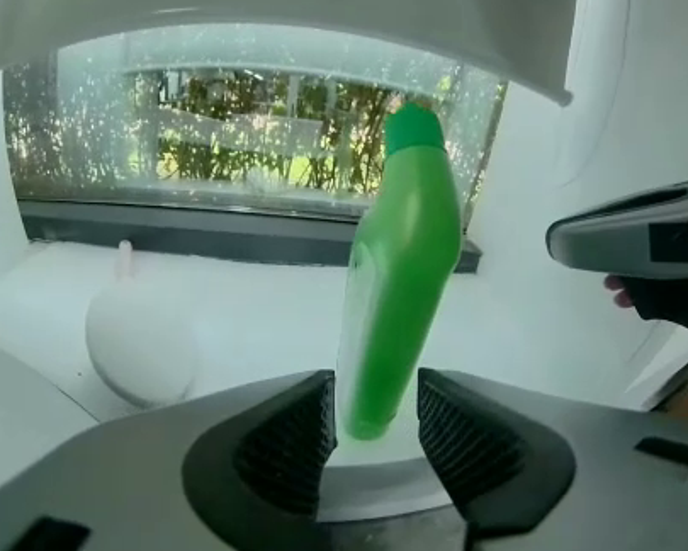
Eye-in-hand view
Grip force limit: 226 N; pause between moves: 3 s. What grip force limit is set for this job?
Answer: 226 N
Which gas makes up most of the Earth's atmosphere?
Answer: Nitrogen
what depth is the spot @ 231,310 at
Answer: About 32.9 centimetres
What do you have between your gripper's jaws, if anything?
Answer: A green bottle
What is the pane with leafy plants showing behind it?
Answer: It is a window.
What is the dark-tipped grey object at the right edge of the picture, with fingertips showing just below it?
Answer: It looks like part of another gripper or a hand-held device.
